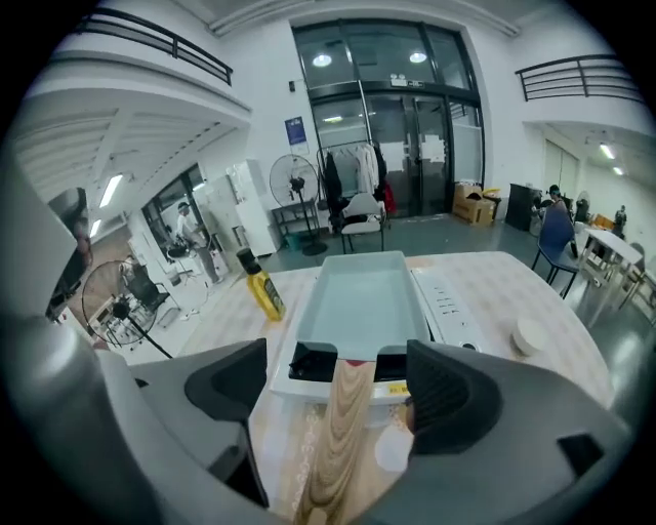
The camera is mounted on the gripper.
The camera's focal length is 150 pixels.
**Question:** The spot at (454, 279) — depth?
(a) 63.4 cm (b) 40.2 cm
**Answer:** b

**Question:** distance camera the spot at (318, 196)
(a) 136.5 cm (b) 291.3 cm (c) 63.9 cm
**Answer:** b

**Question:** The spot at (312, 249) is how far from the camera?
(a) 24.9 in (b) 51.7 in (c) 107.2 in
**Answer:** c

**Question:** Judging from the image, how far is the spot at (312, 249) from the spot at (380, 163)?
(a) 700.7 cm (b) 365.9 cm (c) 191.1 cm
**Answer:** c

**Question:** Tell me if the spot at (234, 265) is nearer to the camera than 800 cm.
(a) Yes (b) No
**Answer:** a

